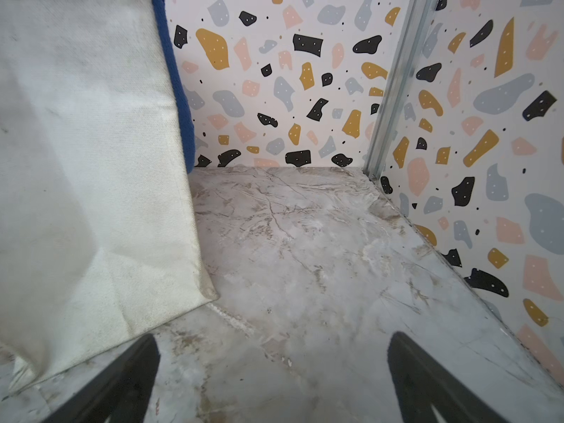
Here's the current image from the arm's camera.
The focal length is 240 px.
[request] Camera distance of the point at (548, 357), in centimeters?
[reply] 25.8 cm
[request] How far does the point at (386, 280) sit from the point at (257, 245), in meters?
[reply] 0.154 m
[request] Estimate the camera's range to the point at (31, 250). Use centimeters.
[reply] 14.3 cm
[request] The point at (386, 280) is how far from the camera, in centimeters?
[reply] 27.1 cm
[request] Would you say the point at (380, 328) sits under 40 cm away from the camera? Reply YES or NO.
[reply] YES
